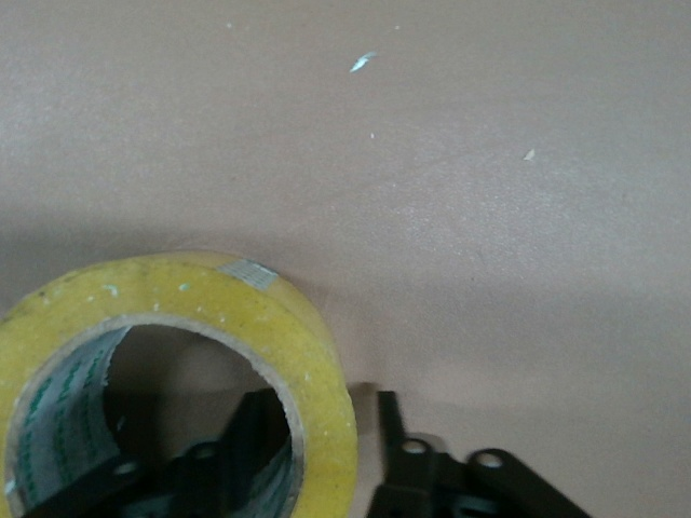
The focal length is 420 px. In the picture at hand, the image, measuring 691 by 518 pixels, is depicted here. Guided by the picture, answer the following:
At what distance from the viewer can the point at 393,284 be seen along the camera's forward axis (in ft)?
0.497

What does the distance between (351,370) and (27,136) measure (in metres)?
0.135

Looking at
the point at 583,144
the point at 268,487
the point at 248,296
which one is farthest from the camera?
the point at 583,144

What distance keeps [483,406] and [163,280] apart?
12.2 centimetres

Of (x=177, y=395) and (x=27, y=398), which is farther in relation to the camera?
(x=177, y=395)

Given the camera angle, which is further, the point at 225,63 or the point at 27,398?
the point at 225,63

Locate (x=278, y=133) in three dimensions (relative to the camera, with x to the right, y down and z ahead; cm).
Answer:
(-2.4, -4.4, 14.4)

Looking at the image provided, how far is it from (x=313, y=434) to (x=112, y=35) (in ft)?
0.463

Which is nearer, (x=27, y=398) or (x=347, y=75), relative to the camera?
(x=27, y=398)

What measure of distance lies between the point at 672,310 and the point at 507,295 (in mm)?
69

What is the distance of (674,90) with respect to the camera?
15.7 cm

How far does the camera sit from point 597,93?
15.4cm

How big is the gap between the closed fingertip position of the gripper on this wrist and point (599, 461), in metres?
0.113

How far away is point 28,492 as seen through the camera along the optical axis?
0.115 meters

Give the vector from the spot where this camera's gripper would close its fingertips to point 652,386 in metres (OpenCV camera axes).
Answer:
(0.132, -0.009, 0.001)

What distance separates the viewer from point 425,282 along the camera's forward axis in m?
0.153

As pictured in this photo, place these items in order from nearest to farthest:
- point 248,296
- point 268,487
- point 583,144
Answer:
1. point 248,296
2. point 268,487
3. point 583,144

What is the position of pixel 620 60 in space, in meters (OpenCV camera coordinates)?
(0.102, -0.075, 0.154)

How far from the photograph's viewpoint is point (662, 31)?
15.5 centimetres

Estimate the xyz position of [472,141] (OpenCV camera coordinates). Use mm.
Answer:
(45, -43, 151)

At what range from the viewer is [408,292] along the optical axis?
152 mm

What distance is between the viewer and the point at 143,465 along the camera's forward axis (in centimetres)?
10.7

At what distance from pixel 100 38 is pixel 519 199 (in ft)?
0.506

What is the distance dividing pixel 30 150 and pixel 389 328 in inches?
5.32

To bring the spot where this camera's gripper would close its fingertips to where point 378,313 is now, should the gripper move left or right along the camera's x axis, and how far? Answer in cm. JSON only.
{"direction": "right", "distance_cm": 2.2}

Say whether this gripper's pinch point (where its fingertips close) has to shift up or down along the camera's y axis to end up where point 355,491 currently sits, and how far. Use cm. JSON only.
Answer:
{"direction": "down", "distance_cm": 2.7}

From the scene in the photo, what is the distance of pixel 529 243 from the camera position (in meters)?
0.156
